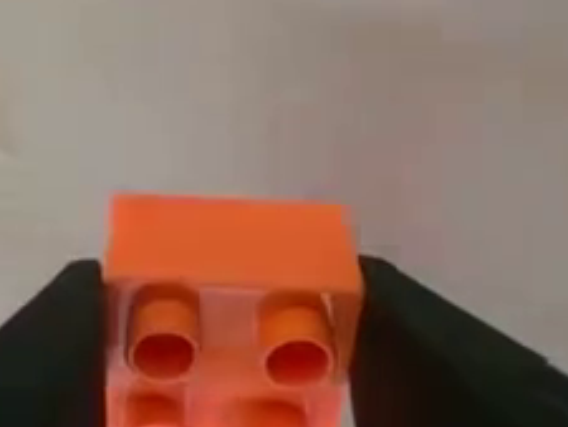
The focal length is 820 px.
**Question:** In three-dimensional space, how far apart are point <516, 312> and the orange-red brick located at <230, 420> in cm? Format: JSON
**Answer:** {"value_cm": 6.5}

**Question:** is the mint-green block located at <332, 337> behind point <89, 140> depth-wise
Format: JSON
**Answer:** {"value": null}

**Question:** does point <491, 342> sit further than 10 cm away from the lens
Format: JSON
**Answer:** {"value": false}

